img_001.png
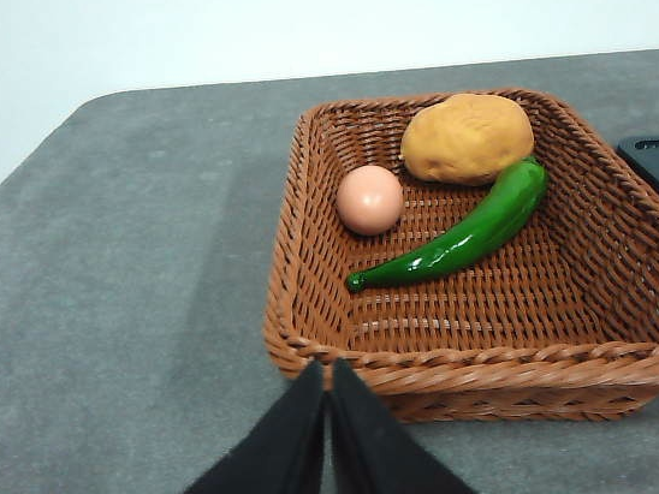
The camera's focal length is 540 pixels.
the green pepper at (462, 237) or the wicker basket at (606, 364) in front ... The wicker basket.
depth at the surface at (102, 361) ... 294 millimetres.
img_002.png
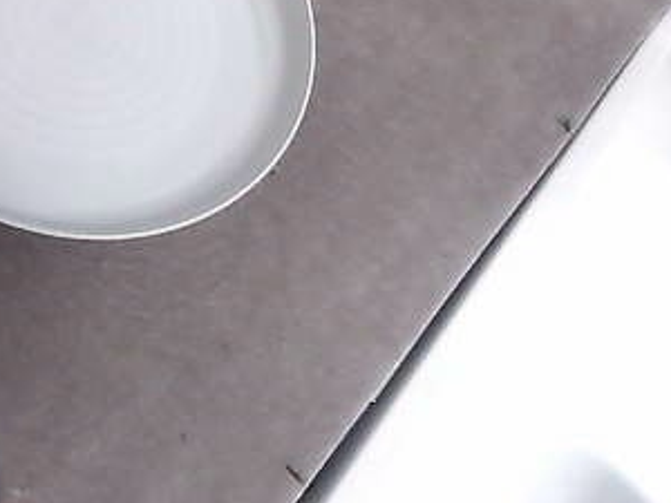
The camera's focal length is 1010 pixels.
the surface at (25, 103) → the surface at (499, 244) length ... 213 millimetres.
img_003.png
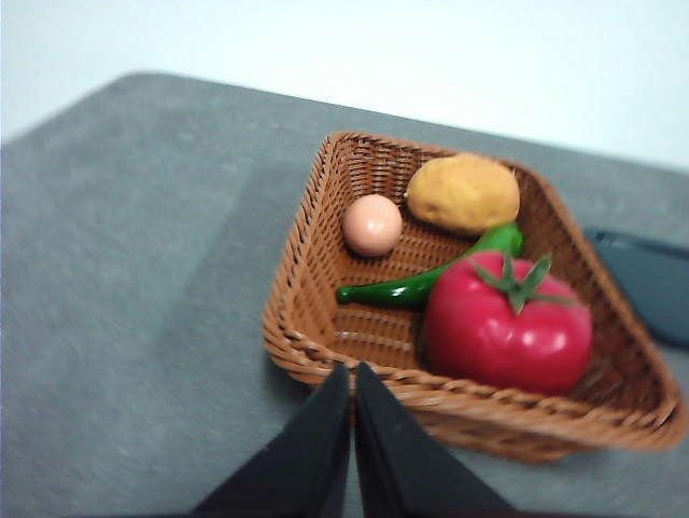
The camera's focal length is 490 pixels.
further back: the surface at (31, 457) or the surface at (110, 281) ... The surface at (110, 281).
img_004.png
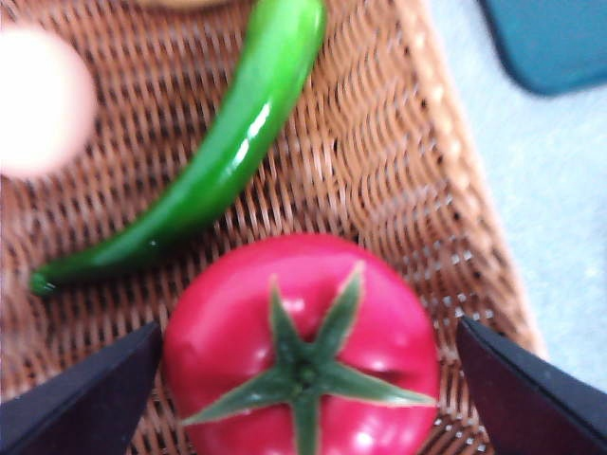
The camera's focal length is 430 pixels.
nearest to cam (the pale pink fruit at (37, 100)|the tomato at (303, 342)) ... The tomato.
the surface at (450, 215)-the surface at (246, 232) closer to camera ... The surface at (450, 215).
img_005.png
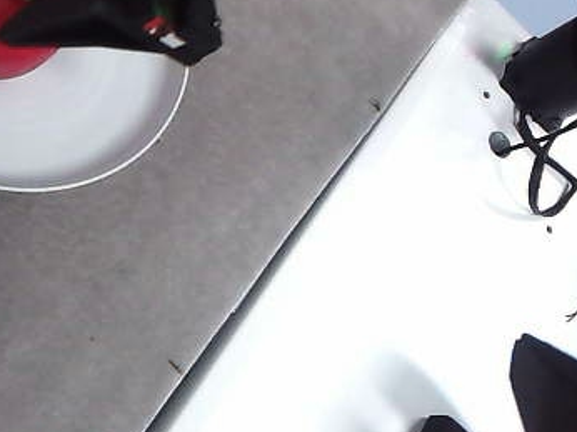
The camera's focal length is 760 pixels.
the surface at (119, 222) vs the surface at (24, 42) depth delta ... 77 millimetres.
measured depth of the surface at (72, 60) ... 398 millimetres.
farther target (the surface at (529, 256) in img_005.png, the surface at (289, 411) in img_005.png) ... The surface at (529, 256) in img_005.png.
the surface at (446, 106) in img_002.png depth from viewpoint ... 469 millimetres.
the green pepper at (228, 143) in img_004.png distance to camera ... 167 millimetres.
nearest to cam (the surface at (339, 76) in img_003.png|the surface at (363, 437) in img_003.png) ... The surface at (363, 437) in img_003.png.
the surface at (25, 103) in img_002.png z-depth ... 383 millimetres.
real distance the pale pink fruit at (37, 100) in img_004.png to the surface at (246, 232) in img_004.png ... 90 millimetres.
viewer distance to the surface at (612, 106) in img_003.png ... 706 millimetres.
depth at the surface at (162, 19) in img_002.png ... 415 millimetres.
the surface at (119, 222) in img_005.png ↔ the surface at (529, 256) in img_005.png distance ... 294 millimetres.
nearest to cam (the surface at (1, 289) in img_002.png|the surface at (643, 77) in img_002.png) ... The surface at (1, 289) in img_002.png.
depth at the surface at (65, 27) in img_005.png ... 307 millimetres.
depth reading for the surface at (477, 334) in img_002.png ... 445 millimetres.
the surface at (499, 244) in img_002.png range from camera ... 462 millimetres.
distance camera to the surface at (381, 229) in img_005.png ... 481 millimetres.
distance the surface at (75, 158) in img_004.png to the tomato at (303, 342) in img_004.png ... 121 millimetres.
